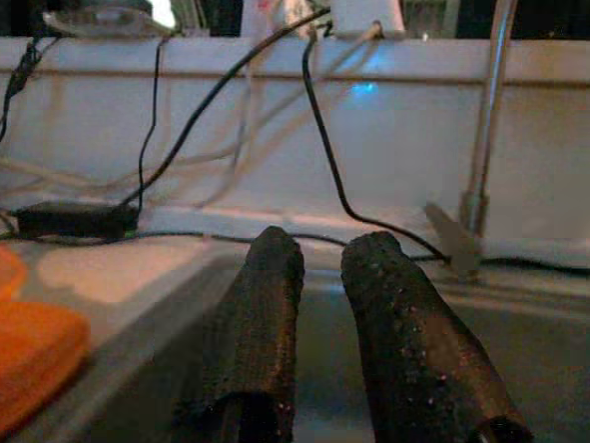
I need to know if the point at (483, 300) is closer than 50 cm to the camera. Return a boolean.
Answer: True
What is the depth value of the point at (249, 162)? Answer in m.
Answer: It's roughly 0.477 m from the lens.
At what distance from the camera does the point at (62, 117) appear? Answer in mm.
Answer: 516 mm or so.
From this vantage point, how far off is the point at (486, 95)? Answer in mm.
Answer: Roughly 371 mm from the viewpoint.
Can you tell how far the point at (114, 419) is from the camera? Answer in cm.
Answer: Depth: 23.0 cm.
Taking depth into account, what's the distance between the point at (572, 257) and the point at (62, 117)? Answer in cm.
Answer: It's about 64.0 cm.
